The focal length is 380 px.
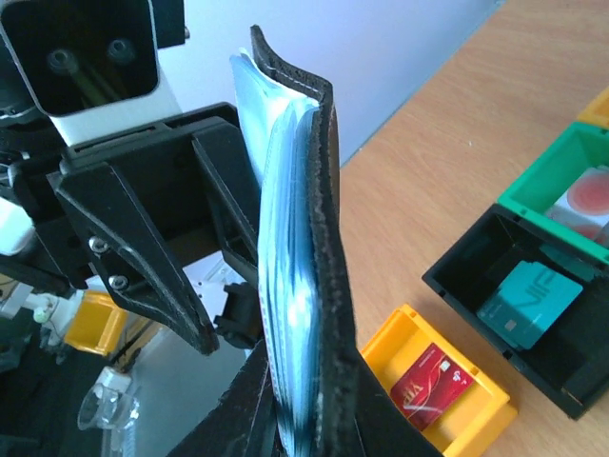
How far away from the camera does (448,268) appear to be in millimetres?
428

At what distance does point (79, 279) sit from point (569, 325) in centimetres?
43.5

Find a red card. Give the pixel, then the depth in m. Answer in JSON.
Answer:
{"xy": [433, 377], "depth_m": 0.436}

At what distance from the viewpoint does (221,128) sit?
160 mm

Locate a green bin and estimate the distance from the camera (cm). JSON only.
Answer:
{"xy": [571, 181], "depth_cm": 42.1}

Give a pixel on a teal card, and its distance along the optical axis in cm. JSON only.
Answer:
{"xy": [529, 305], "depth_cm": 39.9}

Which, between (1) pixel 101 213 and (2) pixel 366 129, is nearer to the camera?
(1) pixel 101 213

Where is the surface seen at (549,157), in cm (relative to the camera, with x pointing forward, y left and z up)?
(40.4, -27.0, 7.4)

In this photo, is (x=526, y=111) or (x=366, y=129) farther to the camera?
(x=366, y=129)

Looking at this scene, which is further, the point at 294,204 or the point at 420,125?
the point at 420,125

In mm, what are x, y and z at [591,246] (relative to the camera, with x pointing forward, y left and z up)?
(335, -262, -18)

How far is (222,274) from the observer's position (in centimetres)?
86.3

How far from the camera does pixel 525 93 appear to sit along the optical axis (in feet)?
1.84

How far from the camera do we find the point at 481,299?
44.8cm

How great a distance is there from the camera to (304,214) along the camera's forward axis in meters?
0.07

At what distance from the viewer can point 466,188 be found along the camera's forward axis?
550mm

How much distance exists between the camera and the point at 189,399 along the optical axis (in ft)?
2.35

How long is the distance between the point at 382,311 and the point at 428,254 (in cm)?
10.6

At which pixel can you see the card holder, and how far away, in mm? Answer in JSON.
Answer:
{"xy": [324, 238], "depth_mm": 65}

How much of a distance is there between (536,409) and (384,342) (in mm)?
171

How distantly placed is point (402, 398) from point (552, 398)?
16.9 centimetres
